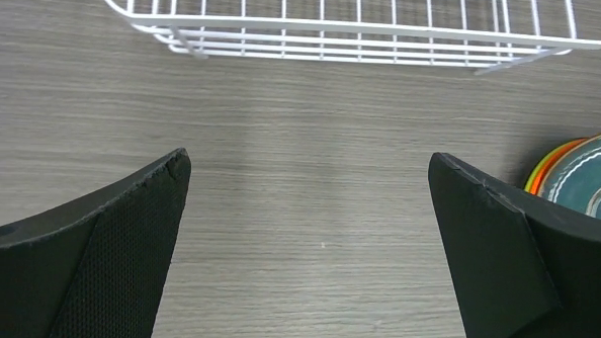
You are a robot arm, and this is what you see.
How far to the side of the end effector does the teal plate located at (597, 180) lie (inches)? 8.9 to the right
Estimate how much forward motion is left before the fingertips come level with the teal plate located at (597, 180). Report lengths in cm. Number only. 7.8
